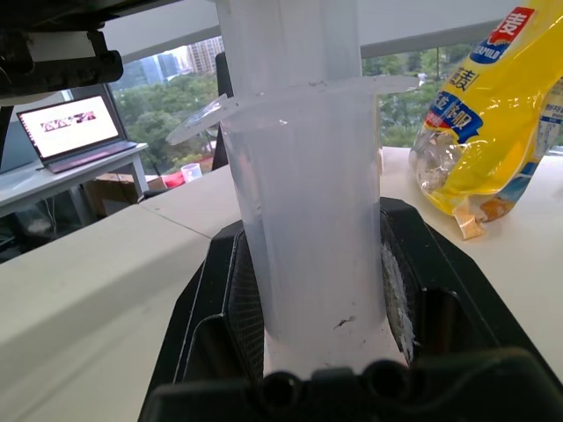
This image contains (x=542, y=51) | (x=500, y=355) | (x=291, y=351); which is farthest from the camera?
(x=542, y=51)

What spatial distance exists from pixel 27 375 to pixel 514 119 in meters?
0.437

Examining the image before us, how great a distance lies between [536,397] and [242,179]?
0.063 metres

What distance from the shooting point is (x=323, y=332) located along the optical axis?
0.082m

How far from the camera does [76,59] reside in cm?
10.4

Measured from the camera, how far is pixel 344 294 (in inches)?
3.11

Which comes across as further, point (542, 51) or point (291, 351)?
point (542, 51)

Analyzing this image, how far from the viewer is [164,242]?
1.378 ft

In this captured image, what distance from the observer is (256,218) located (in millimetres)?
77

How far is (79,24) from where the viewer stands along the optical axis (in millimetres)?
102

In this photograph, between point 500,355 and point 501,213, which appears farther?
point 501,213

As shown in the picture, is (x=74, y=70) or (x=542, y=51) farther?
(x=542, y=51)

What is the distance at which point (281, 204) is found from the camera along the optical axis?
0.241ft

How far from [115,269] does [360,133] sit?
364mm

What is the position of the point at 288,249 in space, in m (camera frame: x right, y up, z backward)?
(0.003, -0.009, -0.076)

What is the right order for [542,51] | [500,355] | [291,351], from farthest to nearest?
[542,51], [291,351], [500,355]

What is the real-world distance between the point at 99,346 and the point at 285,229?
255 millimetres

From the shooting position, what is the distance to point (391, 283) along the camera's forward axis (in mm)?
75

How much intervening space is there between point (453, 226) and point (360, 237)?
1.049 feet

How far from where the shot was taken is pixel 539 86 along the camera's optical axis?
28.6cm

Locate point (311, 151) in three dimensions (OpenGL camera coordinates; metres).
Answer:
(0.007, 0.012, -0.070)

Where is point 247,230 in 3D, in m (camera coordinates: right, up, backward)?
(-0.007, -0.005, -0.081)

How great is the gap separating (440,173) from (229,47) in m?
0.323
